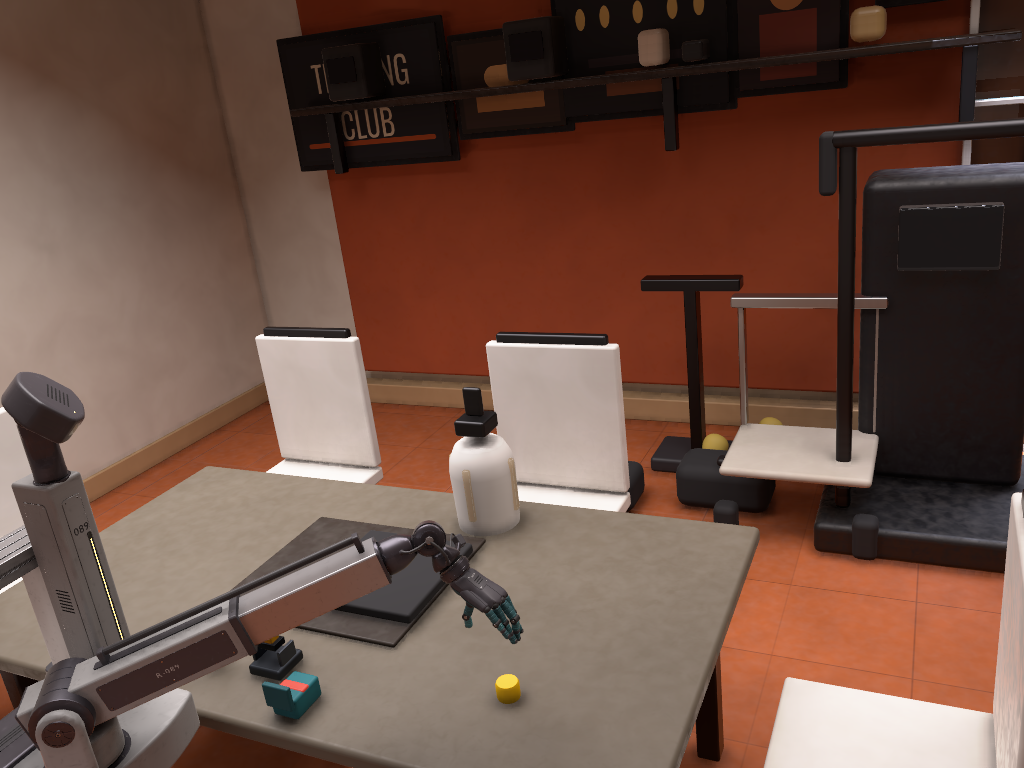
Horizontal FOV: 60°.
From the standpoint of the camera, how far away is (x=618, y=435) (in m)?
3.239

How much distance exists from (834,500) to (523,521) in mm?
1737

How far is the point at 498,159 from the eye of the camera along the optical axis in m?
4.991

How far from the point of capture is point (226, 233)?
19.227 feet

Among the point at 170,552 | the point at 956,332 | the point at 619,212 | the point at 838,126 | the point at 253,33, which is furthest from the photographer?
the point at 253,33

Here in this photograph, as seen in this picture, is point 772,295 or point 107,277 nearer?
point 772,295

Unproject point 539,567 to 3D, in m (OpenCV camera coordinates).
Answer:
(0.076, 0.507, 2.438)

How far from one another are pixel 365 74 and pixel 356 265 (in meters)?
1.289

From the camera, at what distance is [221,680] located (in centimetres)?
212.8

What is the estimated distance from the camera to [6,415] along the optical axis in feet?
10.691

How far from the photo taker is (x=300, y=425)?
3.887 meters

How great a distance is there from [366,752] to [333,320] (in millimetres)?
4434

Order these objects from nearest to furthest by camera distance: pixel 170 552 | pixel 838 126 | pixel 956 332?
1. pixel 170 552
2. pixel 956 332
3. pixel 838 126

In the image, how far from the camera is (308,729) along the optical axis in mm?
1930

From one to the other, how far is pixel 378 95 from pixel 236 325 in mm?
1970

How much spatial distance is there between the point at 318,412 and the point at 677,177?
2.228 metres

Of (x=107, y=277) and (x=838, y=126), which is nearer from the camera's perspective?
(x=838, y=126)

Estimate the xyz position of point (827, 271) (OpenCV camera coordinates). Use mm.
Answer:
(1595, -569, 4465)

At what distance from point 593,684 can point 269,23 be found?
4773mm

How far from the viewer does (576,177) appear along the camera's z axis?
4838mm

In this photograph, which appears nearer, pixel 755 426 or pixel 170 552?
pixel 170 552

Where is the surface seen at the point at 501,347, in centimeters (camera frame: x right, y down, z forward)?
(-3.9, -13.7, 331.2)

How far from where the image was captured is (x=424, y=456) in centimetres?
505.9
